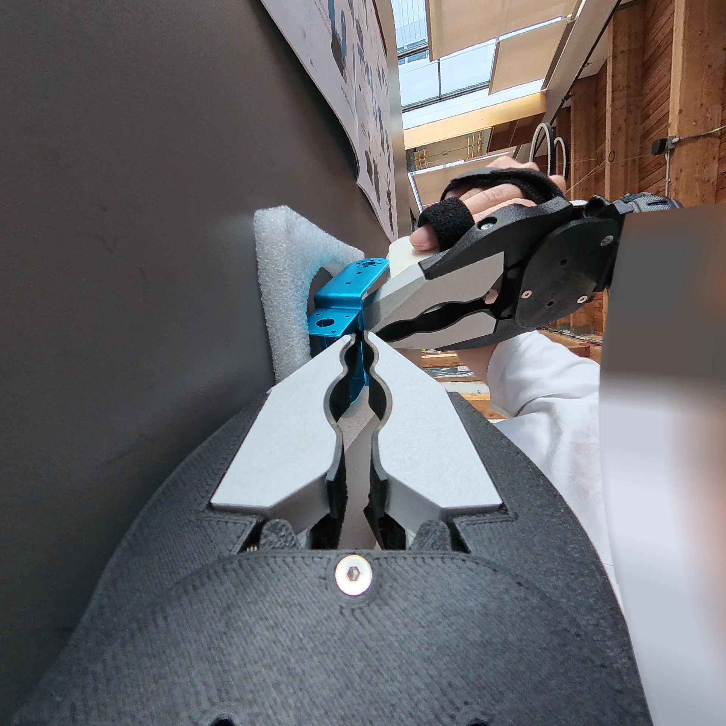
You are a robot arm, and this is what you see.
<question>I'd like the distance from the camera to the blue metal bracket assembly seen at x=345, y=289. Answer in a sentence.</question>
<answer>From the viewpoint of this photo, the blue metal bracket assembly seen at x=345, y=289 is 15.4 centimeters away.</answer>
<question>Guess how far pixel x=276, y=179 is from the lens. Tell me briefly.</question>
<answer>Pixel x=276, y=179 sits 13.8 centimeters from the camera.</answer>
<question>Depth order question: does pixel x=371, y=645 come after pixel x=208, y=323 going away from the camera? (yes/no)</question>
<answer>No.</answer>
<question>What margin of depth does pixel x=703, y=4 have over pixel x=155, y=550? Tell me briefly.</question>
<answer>The range offset of pixel x=703, y=4 beyond pixel x=155, y=550 is 245.8 centimeters.</answer>
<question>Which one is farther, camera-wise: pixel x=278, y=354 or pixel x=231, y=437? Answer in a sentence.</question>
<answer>Comparing how far pixel x=278, y=354 and pixel x=231, y=437 are from the camera, the farther is pixel x=278, y=354.</answer>
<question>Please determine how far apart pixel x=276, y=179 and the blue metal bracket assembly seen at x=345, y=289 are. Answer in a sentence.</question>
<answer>The 3D distance between pixel x=276, y=179 and the blue metal bracket assembly seen at x=345, y=289 comes to 5.7 centimeters.</answer>
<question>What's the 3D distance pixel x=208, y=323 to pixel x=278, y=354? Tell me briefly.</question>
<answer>The distance from pixel x=208, y=323 to pixel x=278, y=354 is 3.5 centimeters.</answer>
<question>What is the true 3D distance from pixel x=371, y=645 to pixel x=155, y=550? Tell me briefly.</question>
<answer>From pixel x=371, y=645 to pixel x=155, y=550 it is 4.3 centimeters.</answer>
